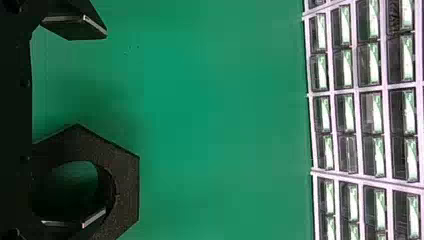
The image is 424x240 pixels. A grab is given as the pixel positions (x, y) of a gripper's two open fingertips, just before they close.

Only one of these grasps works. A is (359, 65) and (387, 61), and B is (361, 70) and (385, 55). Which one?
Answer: A

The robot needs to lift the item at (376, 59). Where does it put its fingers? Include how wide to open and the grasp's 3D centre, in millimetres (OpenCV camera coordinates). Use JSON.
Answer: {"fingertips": [[360, 65], [387, 61]], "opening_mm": 38, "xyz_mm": [273, -100, 364]}

